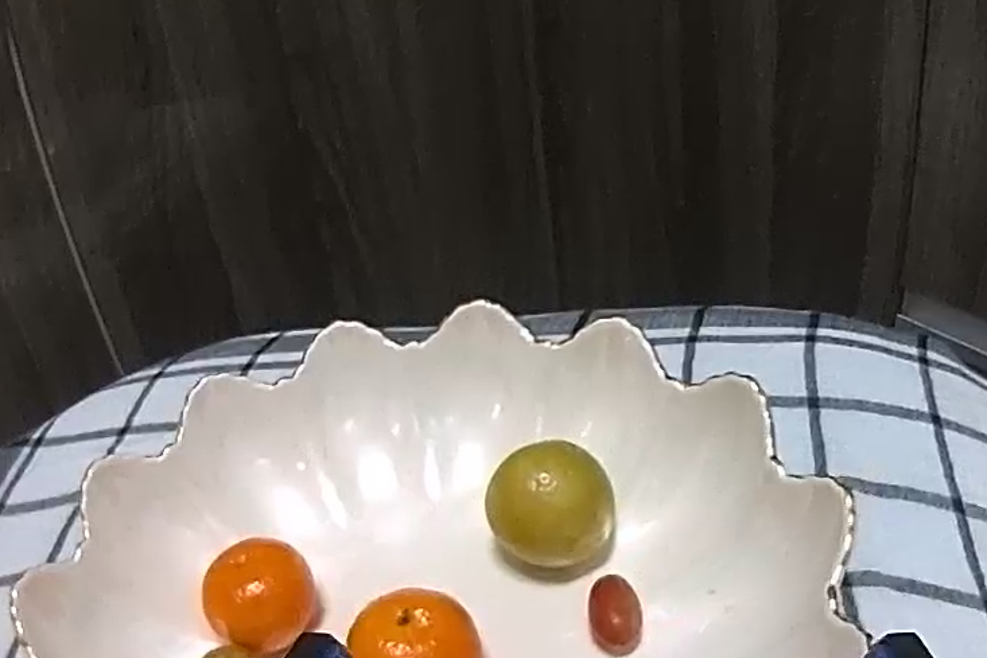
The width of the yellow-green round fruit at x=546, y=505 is 5 cm.
